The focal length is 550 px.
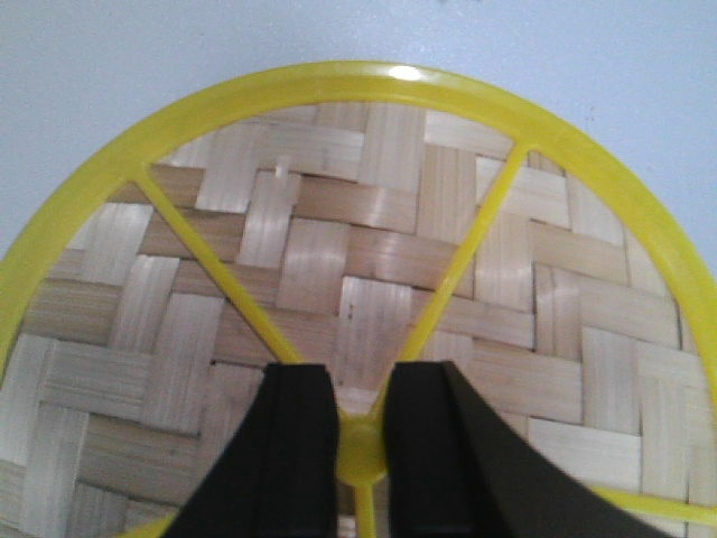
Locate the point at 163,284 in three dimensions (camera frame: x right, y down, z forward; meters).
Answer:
(-0.050, 0.007, 0.144)

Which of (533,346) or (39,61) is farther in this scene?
(39,61)

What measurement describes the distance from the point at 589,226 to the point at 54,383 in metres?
0.151

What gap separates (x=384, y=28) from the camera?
1.049 feet

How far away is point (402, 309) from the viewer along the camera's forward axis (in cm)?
14.4

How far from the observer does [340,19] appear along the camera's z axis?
12.60 inches

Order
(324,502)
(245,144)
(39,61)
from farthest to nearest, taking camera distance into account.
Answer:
(39,61)
(245,144)
(324,502)

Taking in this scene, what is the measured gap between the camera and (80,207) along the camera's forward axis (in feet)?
0.495

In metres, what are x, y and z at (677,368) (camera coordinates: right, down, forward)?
(0.090, 0.031, 0.155)

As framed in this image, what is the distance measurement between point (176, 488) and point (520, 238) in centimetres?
11.0

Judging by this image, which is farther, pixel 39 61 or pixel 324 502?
pixel 39 61

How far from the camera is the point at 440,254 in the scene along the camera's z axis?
15.1 centimetres

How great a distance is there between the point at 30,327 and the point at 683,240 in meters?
0.183

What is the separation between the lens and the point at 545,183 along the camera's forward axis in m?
0.166

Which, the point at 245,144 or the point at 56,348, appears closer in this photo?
the point at 56,348

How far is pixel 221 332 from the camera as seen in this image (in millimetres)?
140

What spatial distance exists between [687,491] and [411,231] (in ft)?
0.323

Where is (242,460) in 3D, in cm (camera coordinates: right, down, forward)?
(-1.7, 3.1, 8.3)

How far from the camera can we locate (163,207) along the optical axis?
151 millimetres

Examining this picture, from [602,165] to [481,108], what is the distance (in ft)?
0.135

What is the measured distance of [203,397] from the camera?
0.442 feet

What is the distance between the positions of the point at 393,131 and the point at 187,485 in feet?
0.358

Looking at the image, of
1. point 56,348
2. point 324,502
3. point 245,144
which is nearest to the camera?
point 324,502
